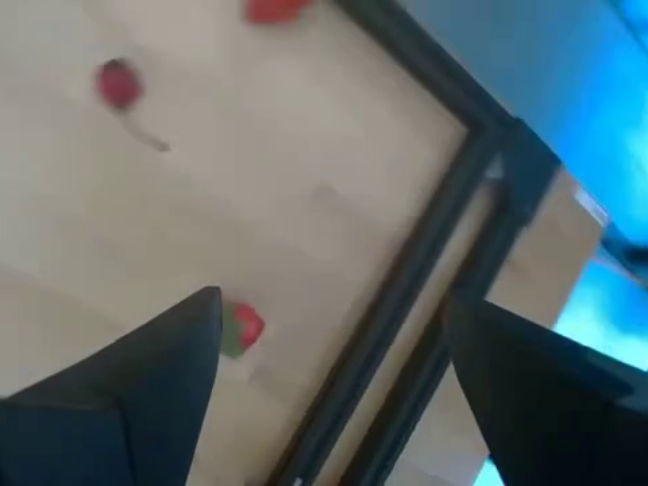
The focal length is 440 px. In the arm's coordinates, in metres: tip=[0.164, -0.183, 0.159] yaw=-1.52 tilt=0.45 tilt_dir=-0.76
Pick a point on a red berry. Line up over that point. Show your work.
Red berry: pixel (247, 328)
Going straight down, the gripper lands at: (225, 256)
Offset right in the picture: about 0.013 m
Offset up in the picture: about -0.046 m
Picture right, in the arm's axes = (cos(yaw), sin(yaw)) = (cos(-1.52), sin(-1.52)) = (0.051, -0.999)
Picture up, in the arm's axes = (-sin(yaw), cos(yaw)) = (0.999, 0.051)
Move = offset right * picture right + offset up * picture up = 0.013 * (0.051, -0.999) + (-0.046) * (0.999, 0.051) = (-0.045, -0.015) m
New position = tip + move = (0.164, -0.183) + (-0.045, -0.015) = (0.119, -0.198) m
Length of the move = sqrt((-0.045)^2 + (-0.015)^2) = 0.047 m
Lined up already (within 0.02 m)? 0.047 >= 0.02, so no
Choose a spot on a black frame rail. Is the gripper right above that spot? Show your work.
Black frame rail: pixel (408, 292)
Going straight down, the gripper lands at: (225, 256)
Offset right in the picture: about 0.126 m
Offset up in the picture: about -0.028 m
Picture right, in the arm's axes = (cos(yaw), sin(yaw)) = (cos(-1.52), sin(-1.52)) = (0.051, -0.999)
Picture up, in the arm's axes = (-sin(yaw), cos(yaw)) = (0.999, 0.051)
Move = offset right * picture right + offset up * picture up = 0.126 * (0.051, -0.999) + (-0.028) * (0.999, 0.051) = (-0.022, -0.127) m
New position = tip + move = (0.164, -0.183) + (-0.022, -0.127) = (0.142, -0.310) m
Length of the move = sqrt((-0.022)^2 + (-0.127)^2) = 0.129 m
Lined up (within 0.02 m)? 0.129 >= 0.02, so no
